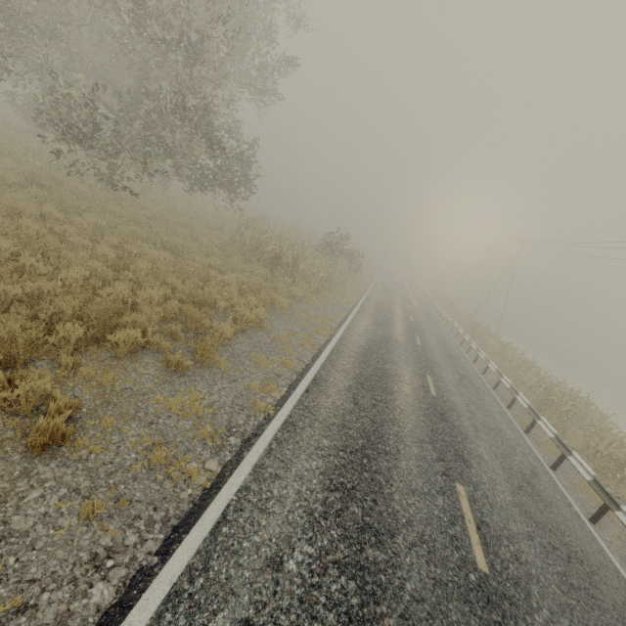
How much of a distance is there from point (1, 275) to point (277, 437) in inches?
231

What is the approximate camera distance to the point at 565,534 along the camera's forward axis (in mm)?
6324

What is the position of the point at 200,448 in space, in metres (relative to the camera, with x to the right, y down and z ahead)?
(-1.63, 1.96, 4.53)

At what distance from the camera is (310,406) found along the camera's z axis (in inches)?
254

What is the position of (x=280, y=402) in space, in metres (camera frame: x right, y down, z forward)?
(-0.66, 1.79, 6.28)

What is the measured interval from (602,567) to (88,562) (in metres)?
8.48

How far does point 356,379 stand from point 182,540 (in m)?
5.99

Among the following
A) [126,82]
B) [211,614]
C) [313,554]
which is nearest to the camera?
[211,614]

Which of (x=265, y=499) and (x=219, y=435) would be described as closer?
(x=265, y=499)

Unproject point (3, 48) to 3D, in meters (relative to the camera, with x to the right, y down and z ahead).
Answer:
(-12.89, -11.02, 13.03)

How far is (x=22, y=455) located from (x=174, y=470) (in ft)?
5.24

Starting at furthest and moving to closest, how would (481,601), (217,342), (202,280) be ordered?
(202,280) → (217,342) → (481,601)

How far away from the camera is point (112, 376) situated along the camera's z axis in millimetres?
5043

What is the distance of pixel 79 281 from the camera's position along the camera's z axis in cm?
642

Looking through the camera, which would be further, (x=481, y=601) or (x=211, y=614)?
(x=481, y=601)

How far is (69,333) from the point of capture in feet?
16.1

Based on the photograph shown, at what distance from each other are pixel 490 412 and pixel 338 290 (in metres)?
11.4

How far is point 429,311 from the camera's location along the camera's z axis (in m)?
31.9

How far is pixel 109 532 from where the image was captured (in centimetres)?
309

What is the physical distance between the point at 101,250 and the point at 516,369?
23072 mm

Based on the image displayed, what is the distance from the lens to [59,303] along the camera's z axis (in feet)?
17.6

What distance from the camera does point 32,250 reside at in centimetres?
720

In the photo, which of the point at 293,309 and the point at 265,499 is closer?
the point at 265,499
